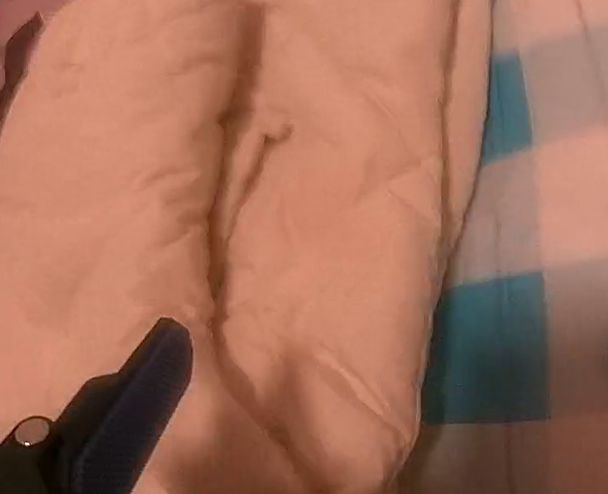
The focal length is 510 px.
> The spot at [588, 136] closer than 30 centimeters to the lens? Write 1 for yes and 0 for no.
1
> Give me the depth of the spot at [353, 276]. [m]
0.176
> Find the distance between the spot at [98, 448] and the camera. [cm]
7.8
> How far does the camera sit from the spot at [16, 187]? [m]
0.223
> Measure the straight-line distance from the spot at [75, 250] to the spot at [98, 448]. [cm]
13.6
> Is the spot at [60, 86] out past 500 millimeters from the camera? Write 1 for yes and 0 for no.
0
